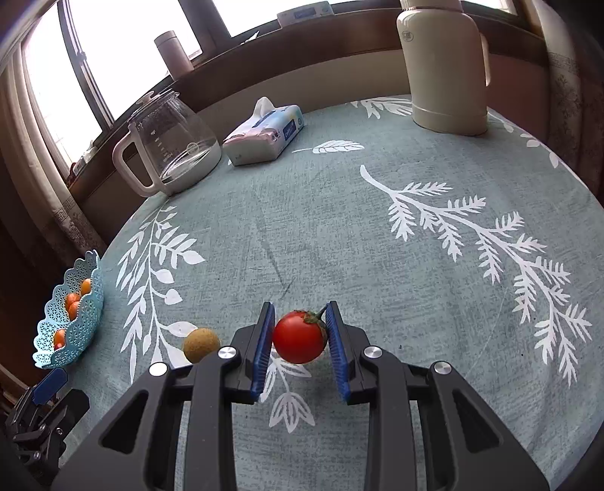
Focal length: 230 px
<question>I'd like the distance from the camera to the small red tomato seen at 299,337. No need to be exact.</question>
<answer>11 centimetres</answer>
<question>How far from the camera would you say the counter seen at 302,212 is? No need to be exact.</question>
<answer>22 centimetres</answer>
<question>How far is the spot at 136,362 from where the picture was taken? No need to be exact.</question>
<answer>17 centimetres</answer>
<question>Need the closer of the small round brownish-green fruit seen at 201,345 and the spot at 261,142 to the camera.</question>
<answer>the small round brownish-green fruit seen at 201,345</answer>
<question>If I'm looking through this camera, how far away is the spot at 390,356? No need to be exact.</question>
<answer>7 centimetres</answer>
